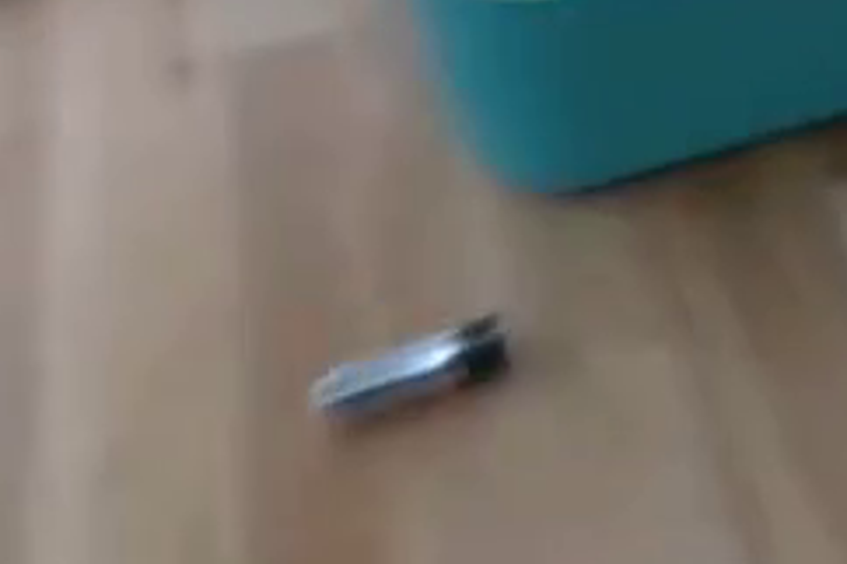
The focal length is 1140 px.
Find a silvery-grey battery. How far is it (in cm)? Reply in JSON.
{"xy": [460, 359], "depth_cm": 29.1}
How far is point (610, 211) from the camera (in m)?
0.316
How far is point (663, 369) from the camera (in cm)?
28.6
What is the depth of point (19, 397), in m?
0.318
